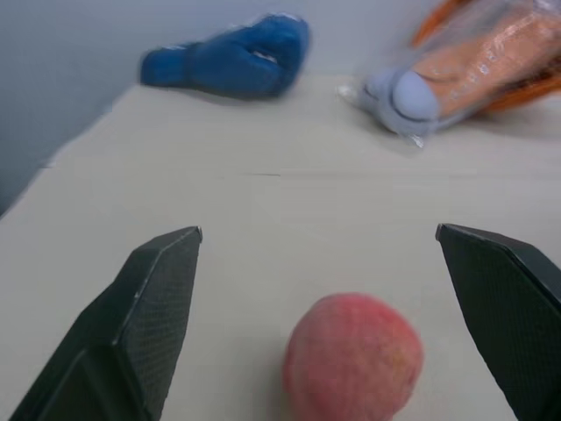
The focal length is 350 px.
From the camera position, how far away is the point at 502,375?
73 millimetres

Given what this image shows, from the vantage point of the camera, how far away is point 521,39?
1.525 feet

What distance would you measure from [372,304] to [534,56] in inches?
19.43

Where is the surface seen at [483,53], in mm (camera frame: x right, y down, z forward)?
(282, -219, 468)

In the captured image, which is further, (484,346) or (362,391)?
(362,391)

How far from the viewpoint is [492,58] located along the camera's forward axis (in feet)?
1.520

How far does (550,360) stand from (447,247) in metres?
0.041

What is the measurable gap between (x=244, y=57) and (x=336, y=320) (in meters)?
0.469

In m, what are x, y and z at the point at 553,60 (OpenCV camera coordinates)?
(0.364, -0.201, 0.450)

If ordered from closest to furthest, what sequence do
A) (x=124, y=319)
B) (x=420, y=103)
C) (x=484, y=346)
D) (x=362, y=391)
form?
(x=124, y=319) < (x=484, y=346) < (x=362, y=391) < (x=420, y=103)

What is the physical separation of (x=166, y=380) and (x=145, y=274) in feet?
0.081

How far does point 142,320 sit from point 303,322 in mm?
100

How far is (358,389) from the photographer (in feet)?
0.411

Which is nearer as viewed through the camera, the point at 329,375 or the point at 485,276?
the point at 485,276

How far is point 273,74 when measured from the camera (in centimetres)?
51.5

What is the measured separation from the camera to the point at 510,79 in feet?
1.493

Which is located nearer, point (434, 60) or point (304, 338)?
point (304, 338)

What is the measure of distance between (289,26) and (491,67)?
0.285 m

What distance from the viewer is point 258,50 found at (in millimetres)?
510

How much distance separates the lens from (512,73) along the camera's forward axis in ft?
1.492

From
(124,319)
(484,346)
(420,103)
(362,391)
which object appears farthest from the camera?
(420,103)

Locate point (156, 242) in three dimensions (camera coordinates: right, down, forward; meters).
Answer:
(-0.029, 0.007, 0.081)

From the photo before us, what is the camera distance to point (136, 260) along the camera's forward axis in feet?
0.236
